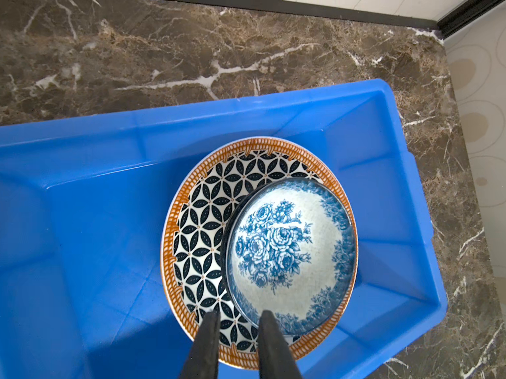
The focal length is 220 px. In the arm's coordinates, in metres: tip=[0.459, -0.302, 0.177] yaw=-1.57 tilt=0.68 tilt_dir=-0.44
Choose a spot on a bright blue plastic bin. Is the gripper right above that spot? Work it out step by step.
Bright blue plastic bin: pixel (43, 223)
Going straight down, the gripper lands at: (193, 275)
Error right in the picture: about -0.126 m
Error up in the picture: about 0.045 m
Picture right, in the arm's axes = (cos(yaw), sin(yaw)) = (cos(-1.57), sin(-1.57)) = (0.001, -1.000)
Picture up, in the arm's axes = (-sin(yaw), cos(yaw)) = (1.000, 0.001)
Move = error right * picture right + error up * picture up = -0.126 * (0.001, -1.000) + 0.045 * (1.000, 0.001) = (0.045, 0.126) m
New position = tip + move = (0.459, -0.302) + (0.045, 0.126) = (0.504, -0.176) m
Distance to move = sqrt(0.045^2 + 0.126^2) = 0.134 m
Lined up (within 0.02 m)? 0.134 >= 0.02, so no
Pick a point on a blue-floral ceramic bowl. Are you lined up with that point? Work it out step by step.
Blue-floral ceramic bowl: pixel (287, 250)
Going straight down, the gripper lands at: (193, 275)
Error right in the picture: about 0.090 m
Error up in the picture: about 0.020 m
Picture right, in the arm's axes = (cos(yaw), sin(yaw)) = (cos(-1.57), sin(-1.57)) = (0.001, -1.000)
Picture up, in the arm's axes = (-sin(yaw), cos(yaw)) = (1.000, 0.001)
Move = error right * picture right + error up * picture up = 0.090 * (0.001, -1.000) + 0.020 * (1.000, 0.001) = (0.020, -0.090) m
New position = tip + move = (0.459, -0.302) + (0.020, -0.090) = (0.479, -0.392) m
Distance to move = sqrt(0.020^2 + (-0.090)^2) = 0.092 m
Lined up (within 0.02 m)? 0.092 >= 0.02, so no
